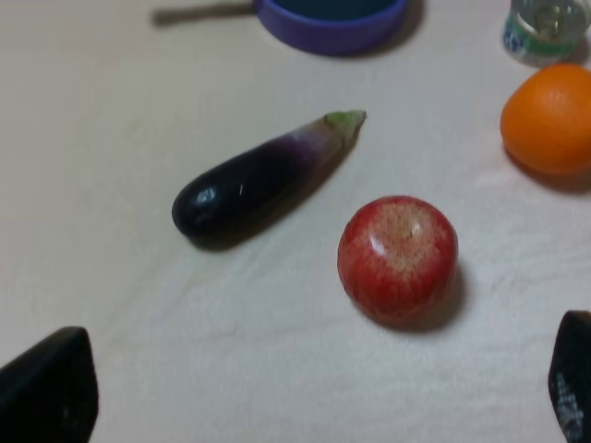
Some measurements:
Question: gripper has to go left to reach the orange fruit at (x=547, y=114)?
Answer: no

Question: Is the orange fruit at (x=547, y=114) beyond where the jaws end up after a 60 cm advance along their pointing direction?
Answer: no

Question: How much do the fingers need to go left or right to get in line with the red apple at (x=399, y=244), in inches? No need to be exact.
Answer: It comes to 2 in right.

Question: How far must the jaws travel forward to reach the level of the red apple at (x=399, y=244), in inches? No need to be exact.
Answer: Around 8 in to go.

